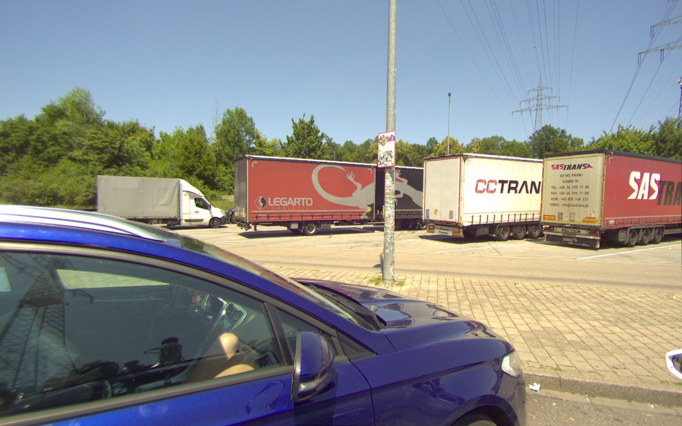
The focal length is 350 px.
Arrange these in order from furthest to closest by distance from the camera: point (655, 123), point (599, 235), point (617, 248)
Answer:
point (655, 123) → point (599, 235) → point (617, 248)

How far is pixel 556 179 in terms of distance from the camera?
15.7m

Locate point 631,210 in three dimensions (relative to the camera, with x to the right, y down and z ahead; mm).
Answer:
(12989, -221, 15780)

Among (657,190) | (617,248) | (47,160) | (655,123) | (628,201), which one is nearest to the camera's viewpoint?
(617,248)

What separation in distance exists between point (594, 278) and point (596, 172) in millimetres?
8371

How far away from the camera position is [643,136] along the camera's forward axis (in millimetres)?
37046

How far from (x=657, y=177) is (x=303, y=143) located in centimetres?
3386

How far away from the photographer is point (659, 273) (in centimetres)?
884

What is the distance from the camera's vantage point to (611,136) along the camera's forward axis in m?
38.6

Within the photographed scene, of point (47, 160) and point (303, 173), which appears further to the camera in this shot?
point (47, 160)

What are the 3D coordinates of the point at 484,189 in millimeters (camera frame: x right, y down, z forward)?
(6733, -1209, 16693)

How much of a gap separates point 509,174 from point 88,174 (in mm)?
38169

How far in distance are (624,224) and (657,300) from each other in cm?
1228

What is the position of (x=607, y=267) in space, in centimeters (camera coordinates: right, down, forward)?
(733, 139, 970)

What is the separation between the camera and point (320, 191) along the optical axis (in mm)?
19386

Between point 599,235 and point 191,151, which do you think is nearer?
point 599,235

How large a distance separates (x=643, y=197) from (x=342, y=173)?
14590 mm

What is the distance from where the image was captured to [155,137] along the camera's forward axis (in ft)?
153

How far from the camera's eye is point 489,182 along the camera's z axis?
16.8m

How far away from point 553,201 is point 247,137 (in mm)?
33763

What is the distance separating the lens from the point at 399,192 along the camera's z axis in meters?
22.1

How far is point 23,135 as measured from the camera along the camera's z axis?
3791cm
